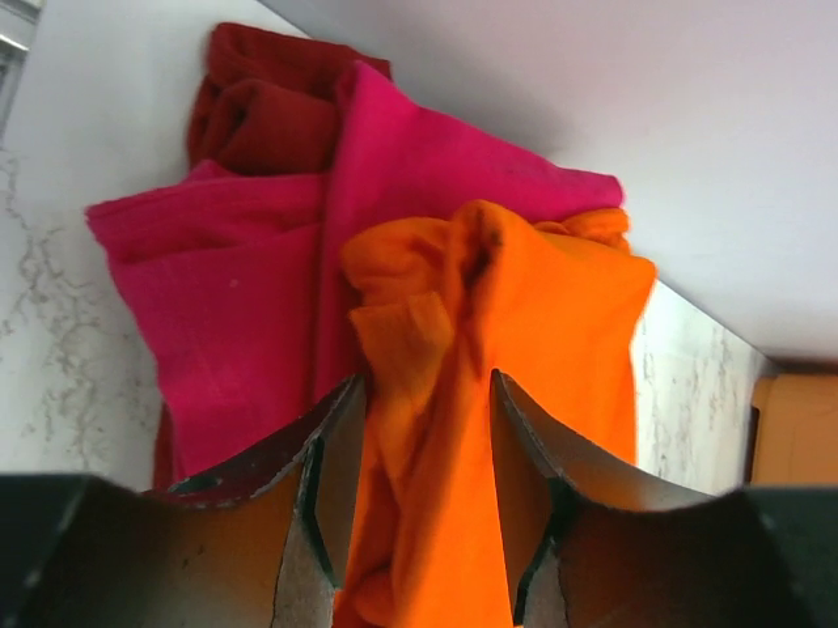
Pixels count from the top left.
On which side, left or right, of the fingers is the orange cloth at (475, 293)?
right
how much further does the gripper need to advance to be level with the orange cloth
2.3cm
